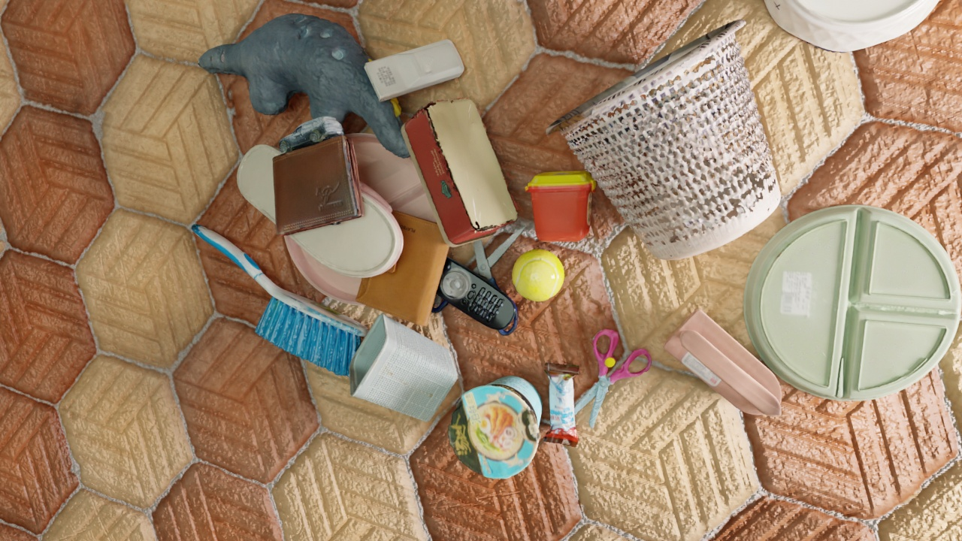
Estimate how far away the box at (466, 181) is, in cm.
84.2
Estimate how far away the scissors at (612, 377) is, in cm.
87.2
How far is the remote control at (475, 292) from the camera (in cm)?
88.8
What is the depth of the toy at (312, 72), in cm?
89.7
